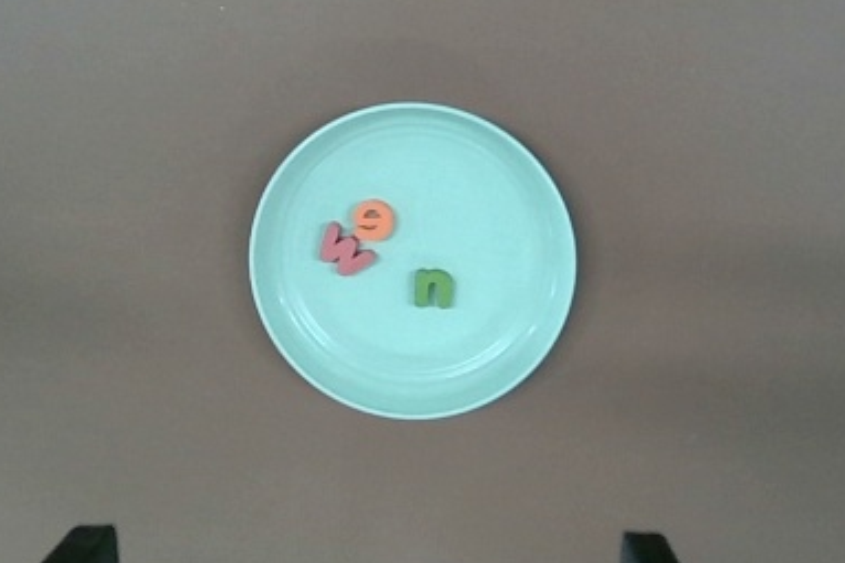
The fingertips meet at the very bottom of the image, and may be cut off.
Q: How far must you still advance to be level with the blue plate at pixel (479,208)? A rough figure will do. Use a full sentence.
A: The remaining forward travel before the fingers are even with the blue plate at pixel (479,208) is 15 inches.
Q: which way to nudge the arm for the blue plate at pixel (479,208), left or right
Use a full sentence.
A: With respect to the fingers, the blue plate at pixel (479,208) is located on the right.
